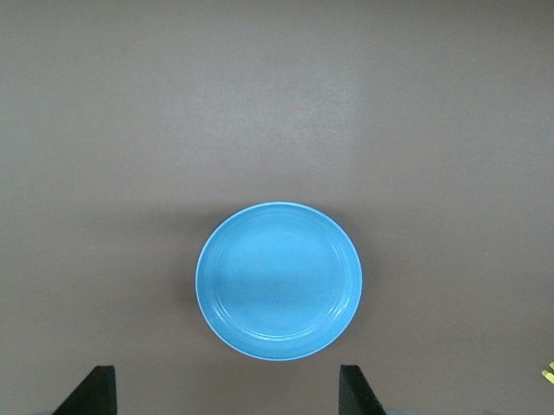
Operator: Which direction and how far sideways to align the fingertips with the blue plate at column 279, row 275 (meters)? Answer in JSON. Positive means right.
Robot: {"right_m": 0.043}
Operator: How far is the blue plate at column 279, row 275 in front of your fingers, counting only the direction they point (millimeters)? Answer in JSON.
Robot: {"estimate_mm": 304}
